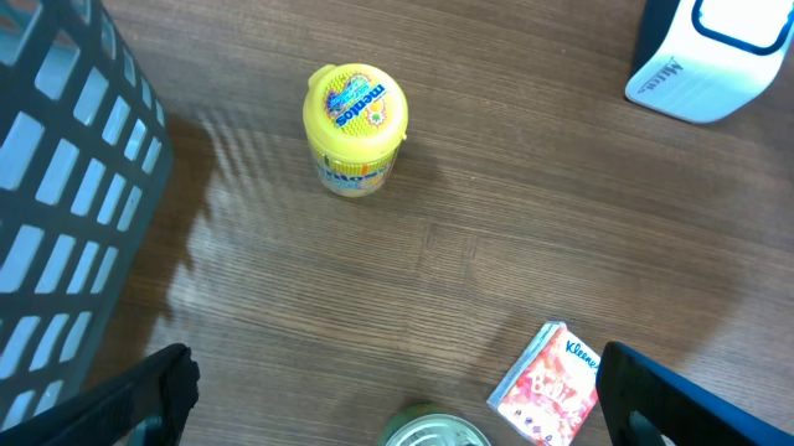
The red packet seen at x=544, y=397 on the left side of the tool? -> no
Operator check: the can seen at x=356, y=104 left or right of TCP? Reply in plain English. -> Relative to my fingers, the can seen at x=356, y=104 is on my left.
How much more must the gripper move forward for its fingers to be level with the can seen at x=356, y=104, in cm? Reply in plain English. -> The gripper's remaining advance to be level with the can seen at x=356, y=104 is 14.6 cm.
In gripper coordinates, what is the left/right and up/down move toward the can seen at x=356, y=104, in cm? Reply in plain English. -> The sideways and vertical offset from the gripper's axis to the can seen at x=356, y=104 is 2.1 cm to the left and 3.6 cm up.
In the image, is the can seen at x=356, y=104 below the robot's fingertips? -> No.
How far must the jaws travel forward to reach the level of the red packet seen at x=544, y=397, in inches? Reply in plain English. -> In the pointing direction, the distance still to close between the jaws and the red packet seen at x=544, y=397 is 4.3 in.
